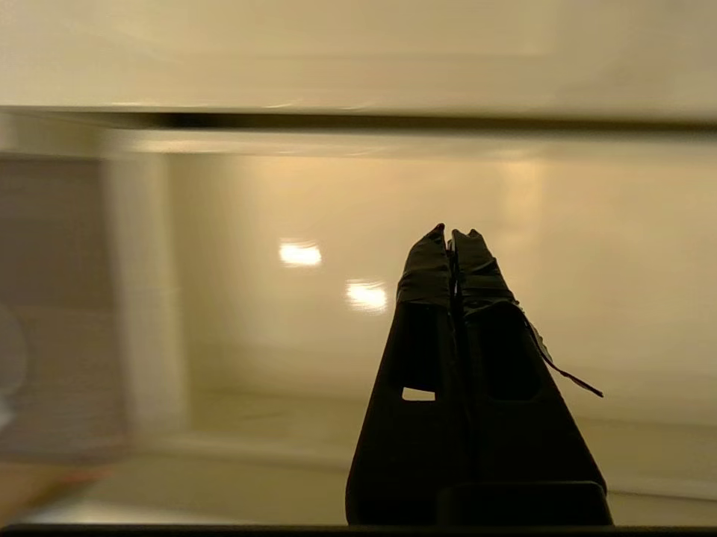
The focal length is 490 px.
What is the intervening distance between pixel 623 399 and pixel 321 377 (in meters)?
0.193

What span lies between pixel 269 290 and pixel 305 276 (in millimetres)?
25

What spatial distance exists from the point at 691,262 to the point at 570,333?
0.261 feet

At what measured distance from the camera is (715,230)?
257 millimetres

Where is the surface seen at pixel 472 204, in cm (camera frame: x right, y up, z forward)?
(6.8, 3.8, 28.3)

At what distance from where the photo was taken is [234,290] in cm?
31.8

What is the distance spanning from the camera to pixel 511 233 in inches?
11.11

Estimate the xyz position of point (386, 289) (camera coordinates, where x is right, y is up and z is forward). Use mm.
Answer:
(19, -13, 303)

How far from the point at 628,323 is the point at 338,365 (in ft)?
0.599

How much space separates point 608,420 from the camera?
29.3 cm

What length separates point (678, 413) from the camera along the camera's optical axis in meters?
0.284

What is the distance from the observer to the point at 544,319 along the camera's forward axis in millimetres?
288

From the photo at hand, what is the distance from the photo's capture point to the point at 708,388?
10.88 inches

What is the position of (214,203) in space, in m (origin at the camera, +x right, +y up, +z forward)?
(-0.086, 0.039, 0.302)

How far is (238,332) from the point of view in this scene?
0.324 m

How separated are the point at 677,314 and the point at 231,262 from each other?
10.76 inches

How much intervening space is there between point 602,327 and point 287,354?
200 mm

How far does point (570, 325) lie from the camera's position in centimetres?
28.6
